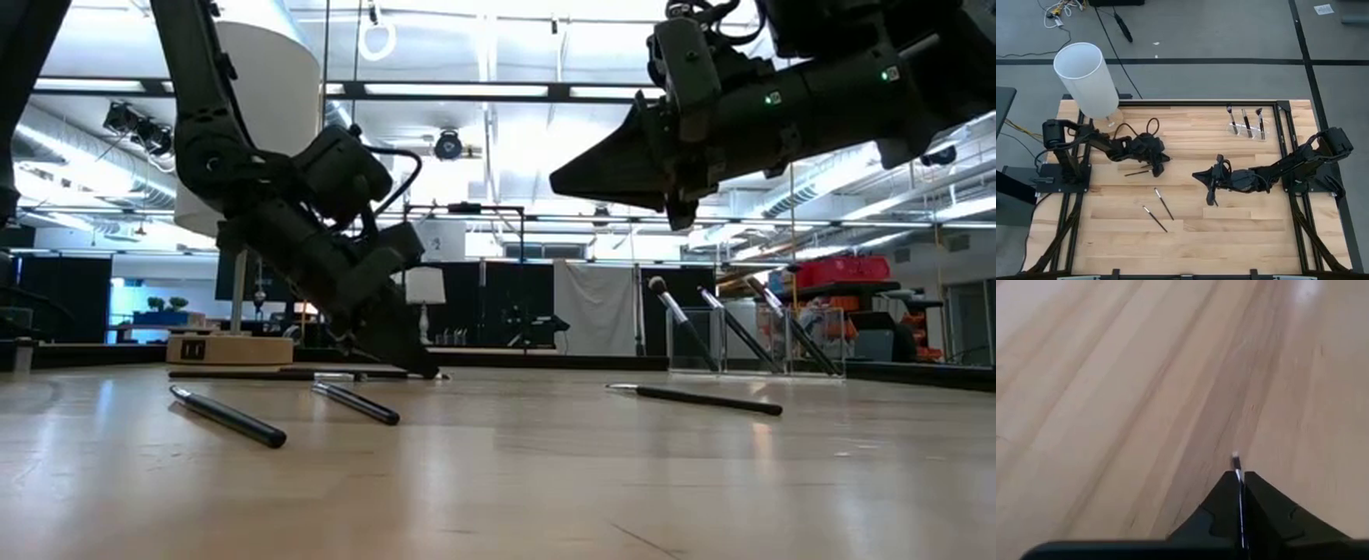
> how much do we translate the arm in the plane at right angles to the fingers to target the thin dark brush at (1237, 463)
Left 0.1in / up 0.3in.
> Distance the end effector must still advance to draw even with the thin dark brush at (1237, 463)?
0.3in.
